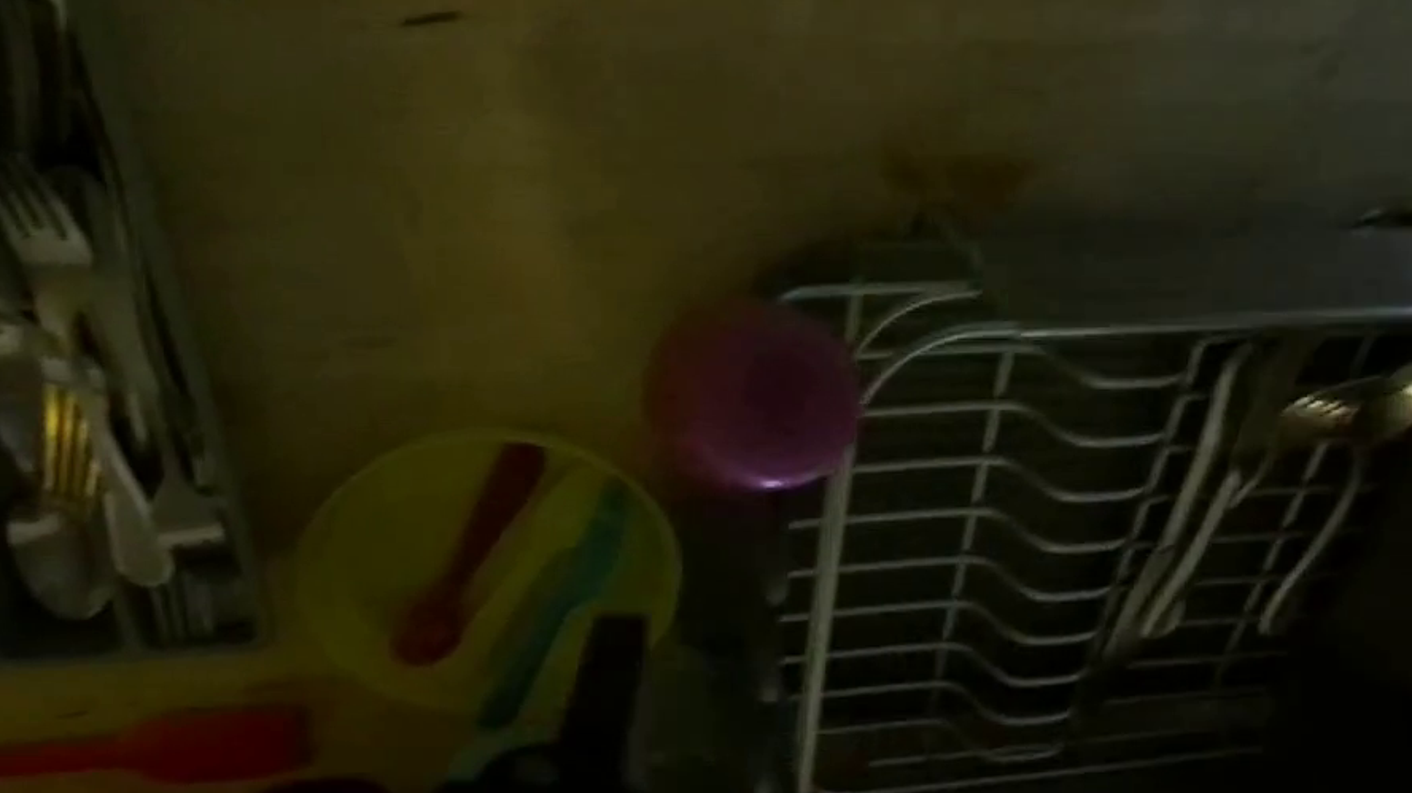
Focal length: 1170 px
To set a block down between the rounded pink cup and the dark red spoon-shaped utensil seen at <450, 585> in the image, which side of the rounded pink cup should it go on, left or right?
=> left
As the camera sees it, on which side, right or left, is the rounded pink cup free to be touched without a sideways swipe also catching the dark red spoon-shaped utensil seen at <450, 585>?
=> right
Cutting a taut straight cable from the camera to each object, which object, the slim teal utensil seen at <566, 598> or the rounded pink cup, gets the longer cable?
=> the slim teal utensil
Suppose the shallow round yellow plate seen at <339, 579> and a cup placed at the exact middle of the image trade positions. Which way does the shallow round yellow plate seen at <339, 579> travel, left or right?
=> right
